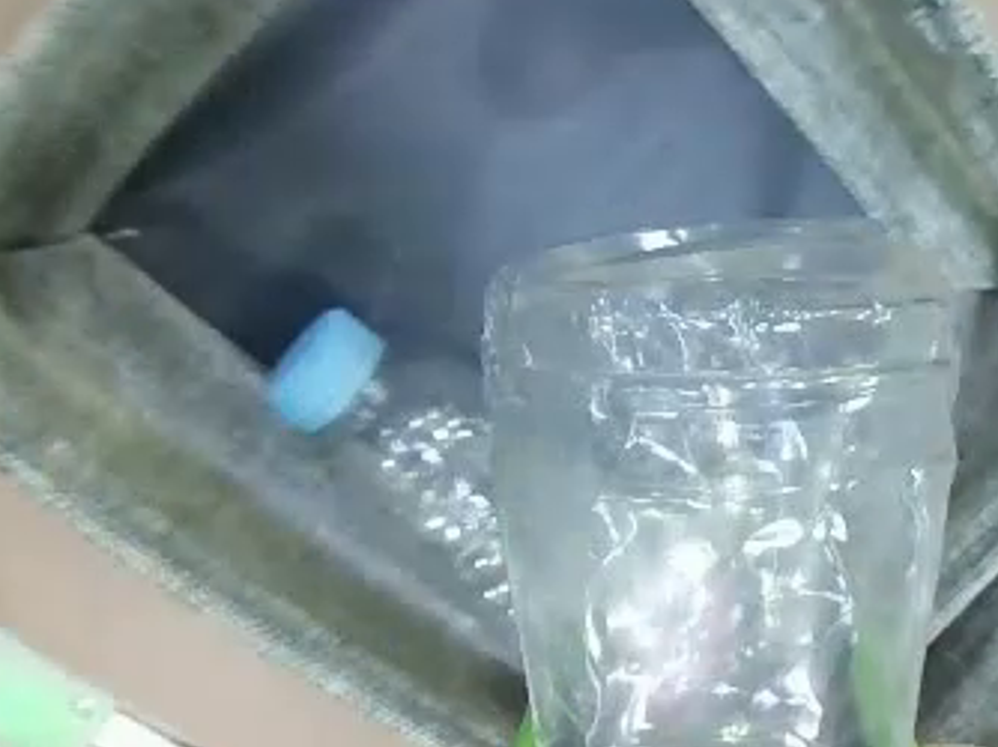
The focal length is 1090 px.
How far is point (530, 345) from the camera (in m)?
0.10
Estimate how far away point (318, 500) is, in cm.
30.9
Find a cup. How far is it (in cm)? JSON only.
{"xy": [712, 628], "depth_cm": 10.6}
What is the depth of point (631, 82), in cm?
29.5
